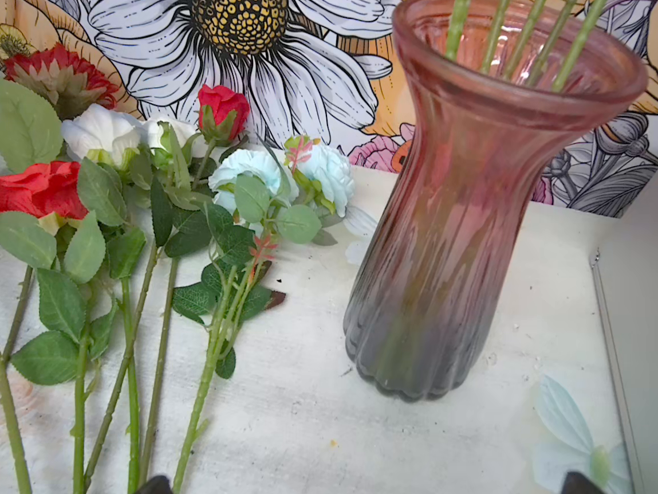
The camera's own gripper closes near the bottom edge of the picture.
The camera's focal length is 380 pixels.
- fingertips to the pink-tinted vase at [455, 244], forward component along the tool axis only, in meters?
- It's 0.113 m.
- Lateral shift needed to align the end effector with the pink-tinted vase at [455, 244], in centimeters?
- From here, 4.3 cm right.
